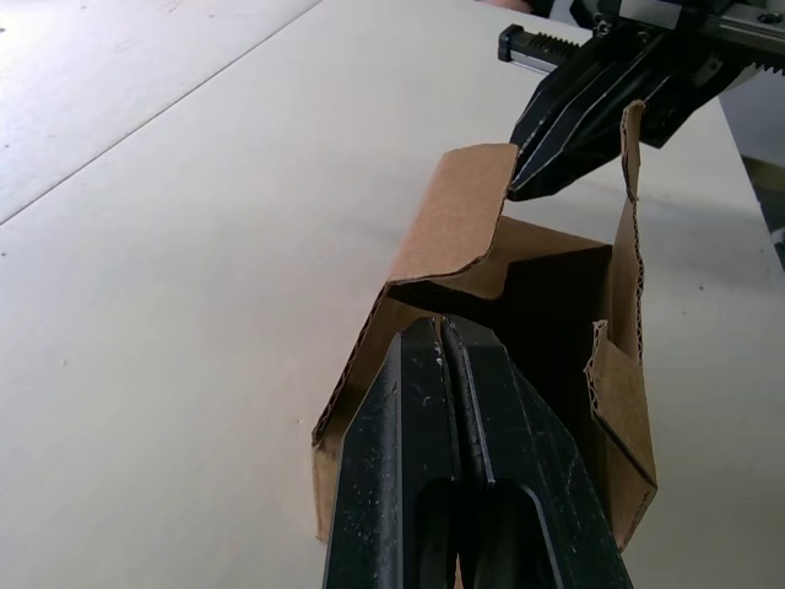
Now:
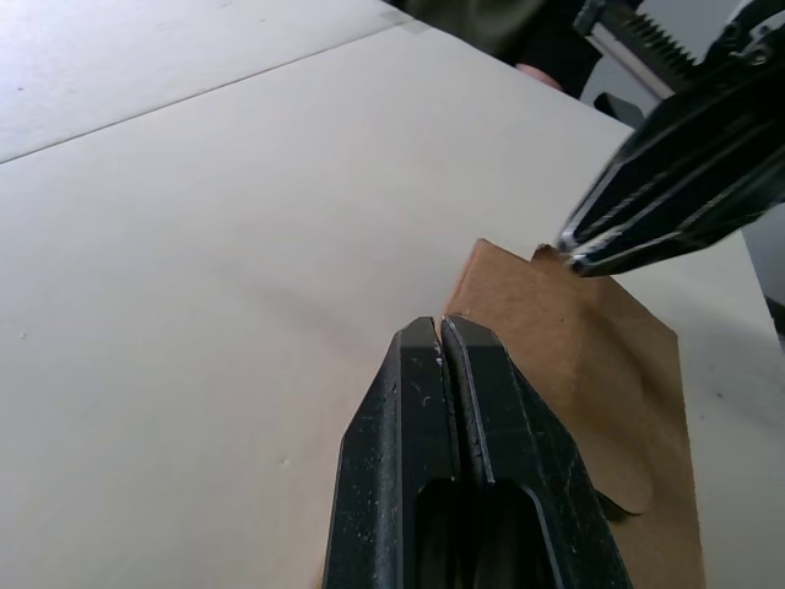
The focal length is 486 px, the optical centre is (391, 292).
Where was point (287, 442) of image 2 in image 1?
[297, 404]
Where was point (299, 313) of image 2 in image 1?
[292, 293]
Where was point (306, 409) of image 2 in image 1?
[309, 374]
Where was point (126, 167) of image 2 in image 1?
[116, 195]
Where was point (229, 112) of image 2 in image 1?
[197, 119]
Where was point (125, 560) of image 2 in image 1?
[183, 517]
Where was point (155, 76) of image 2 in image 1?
[122, 101]
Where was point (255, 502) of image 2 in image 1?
[278, 457]
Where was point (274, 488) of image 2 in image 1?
[292, 444]
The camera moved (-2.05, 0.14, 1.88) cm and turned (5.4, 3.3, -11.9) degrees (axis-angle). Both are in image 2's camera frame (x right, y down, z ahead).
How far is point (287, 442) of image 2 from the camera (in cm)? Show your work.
In image 1: (297, 404)
Lens distortion: small
Corrected for the turn = (297, 404) rotated by (-5.4, -3.3, 11.9) degrees = (238, 429)
Parallax in x = 238 − 287 = -49 px
Pixels from centre = 238 − 391 = -153 px
Depth = (focal length × move right − pixels from centre × move ahead) / parallax = (486 × (-2.05) − (-153) × 1.88) / (-49) = (-996.3 − (-287.64)) / (-49) = -708.66 / (-49) = 14.5 cm
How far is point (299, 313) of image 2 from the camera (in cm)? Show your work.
In image 1: (292, 293)
Lens distortion: small
Corrected for the turn = (292, 293) rotated by (-5.4, -3.3, 11.9) degrees = (260, 315)
Parallax in x = 260 − 299 = -39 px
Pixels from centre = 260 − 391 = -131 px
Depth = (focal length × move right − pixels from centre × move ahead) / parallax = (486 × (-2.05) − (-131) × 1.88) / (-39) = (-996.3 − (-246.28)) / (-39) = -750.02 / (-39) = 19.2 cm
